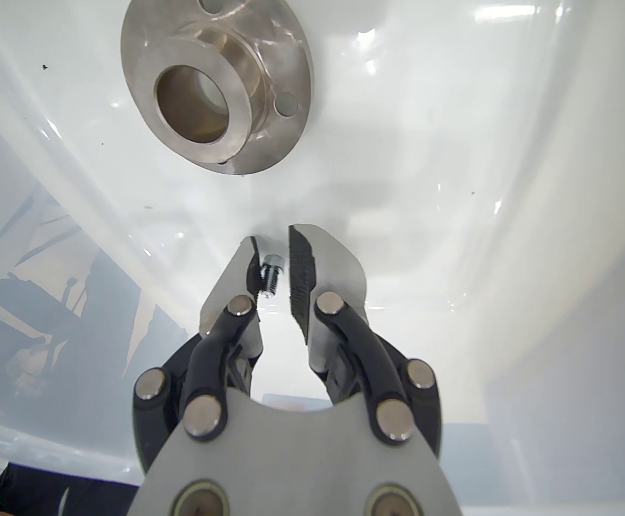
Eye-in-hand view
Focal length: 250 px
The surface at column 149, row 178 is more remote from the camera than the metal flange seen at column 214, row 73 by 50 mm.
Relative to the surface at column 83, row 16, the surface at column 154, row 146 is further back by 31 mm.
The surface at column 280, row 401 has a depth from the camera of 139 mm.
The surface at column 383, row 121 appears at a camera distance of 80 mm.
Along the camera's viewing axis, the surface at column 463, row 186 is 95 mm out.
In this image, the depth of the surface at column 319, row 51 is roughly 66 mm.
